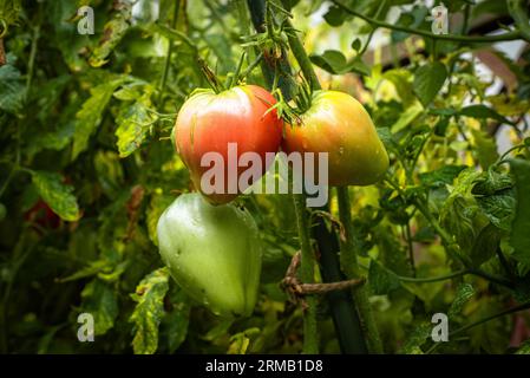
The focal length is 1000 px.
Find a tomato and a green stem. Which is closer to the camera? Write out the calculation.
Tomato: pixel (211, 253), depth ≈ 69.5 cm
Green stem: pixel (355, 273), depth ≈ 78.0 cm
Depths: 69.5 < 78.0
Closer to the camera: tomato
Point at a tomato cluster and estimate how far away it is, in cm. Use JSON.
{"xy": [230, 229], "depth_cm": 70.7}
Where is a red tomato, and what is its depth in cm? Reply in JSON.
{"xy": [226, 129], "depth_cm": 64.2}
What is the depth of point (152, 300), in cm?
82.4
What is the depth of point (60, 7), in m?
0.98
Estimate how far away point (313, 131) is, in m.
0.66
